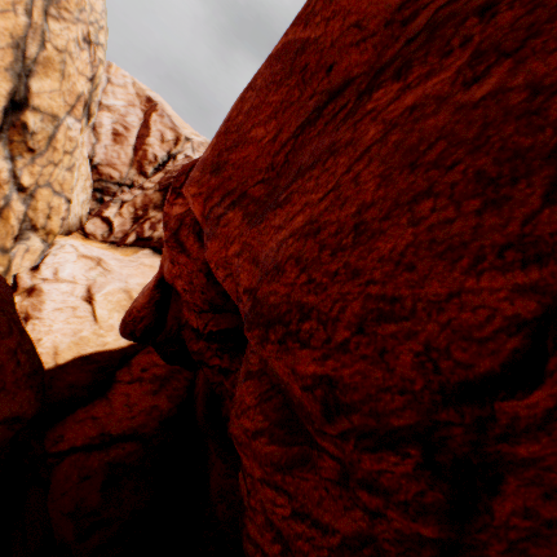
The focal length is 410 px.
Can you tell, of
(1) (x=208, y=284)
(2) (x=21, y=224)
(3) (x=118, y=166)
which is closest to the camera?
(1) (x=208, y=284)

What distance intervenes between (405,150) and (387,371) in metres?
1.86

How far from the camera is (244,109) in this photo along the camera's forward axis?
5.79 m

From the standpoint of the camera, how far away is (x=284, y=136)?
4.95 m

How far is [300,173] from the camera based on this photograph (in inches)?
174

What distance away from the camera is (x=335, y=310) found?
136 inches

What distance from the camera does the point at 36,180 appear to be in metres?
21.2

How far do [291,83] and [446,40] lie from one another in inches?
76.1

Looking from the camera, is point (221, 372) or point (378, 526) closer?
point (378, 526)

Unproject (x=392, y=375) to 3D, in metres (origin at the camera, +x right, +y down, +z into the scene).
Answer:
(0.90, 0.76, 3.20)

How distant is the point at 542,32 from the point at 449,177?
4.51ft

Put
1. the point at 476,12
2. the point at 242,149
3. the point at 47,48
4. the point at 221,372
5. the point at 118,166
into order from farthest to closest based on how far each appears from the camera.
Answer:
the point at 118,166
the point at 47,48
the point at 221,372
the point at 242,149
the point at 476,12

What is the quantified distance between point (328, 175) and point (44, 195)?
2206cm

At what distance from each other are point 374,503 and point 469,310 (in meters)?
1.98

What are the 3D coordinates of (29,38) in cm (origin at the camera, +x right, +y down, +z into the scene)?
(-1055, -1030, 1832)

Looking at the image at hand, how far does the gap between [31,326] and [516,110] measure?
22.2 m

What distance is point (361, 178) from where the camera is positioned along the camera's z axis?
3615mm

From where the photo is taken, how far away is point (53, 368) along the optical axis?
20313 mm

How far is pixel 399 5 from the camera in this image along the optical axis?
4145 millimetres

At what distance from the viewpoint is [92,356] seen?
21530 millimetres

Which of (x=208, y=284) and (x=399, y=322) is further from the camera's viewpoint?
(x=208, y=284)

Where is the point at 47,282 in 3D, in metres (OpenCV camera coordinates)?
(-11.51, 0.15, 21.93)

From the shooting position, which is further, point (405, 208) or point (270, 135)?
point (270, 135)
